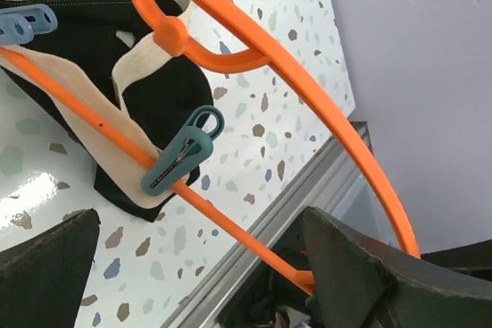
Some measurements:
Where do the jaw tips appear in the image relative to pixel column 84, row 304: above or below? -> above
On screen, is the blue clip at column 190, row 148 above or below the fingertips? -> above
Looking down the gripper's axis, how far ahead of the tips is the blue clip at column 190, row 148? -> 30 millimetres
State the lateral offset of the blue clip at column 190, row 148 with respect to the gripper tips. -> 6 millimetres left
